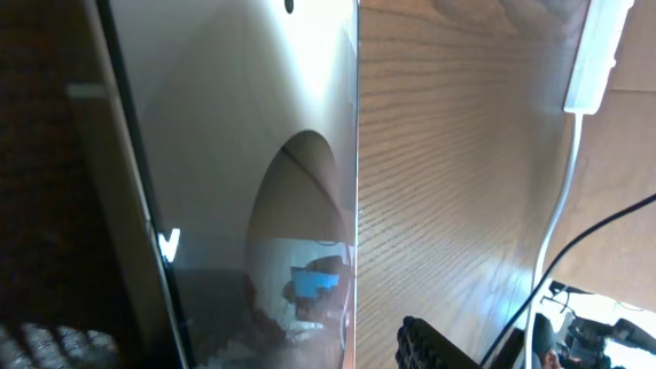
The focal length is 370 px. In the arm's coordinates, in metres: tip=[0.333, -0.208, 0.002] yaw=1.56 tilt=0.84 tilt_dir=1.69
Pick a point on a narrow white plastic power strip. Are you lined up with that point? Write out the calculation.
Narrow white plastic power strip: at (603, 23)
Going straight down, the gripper lands at: (277, 321)
Offset right in the image ≈ 0.402 m
Offset up in the image ≈ 0.106 m
Image right, in the arm's axes = (cos(yaw), sin(yaw)) = (cos(1.56), sin(1.56)) = (0.011, 1.000)
Image up, in the arm's axes = (-sin(yaw), cos(yaw)) = (-1.000, 0.011)
Move = offset right · image right + offset up · image up = 0.402 · (0.011, 1.000) + 0.106 · (-1.000, 0.011) = (-0.102, 0.403) m
New position = tip + move = (0.333, -0.208) + (-0.102, 0.403) = (0.231, 0.195) m
Length of the move = √((-0.102)² + 0.403²) = 0.416 m
Lined up (within 0.02 m)? 0.416 ≥ 0.02, so no
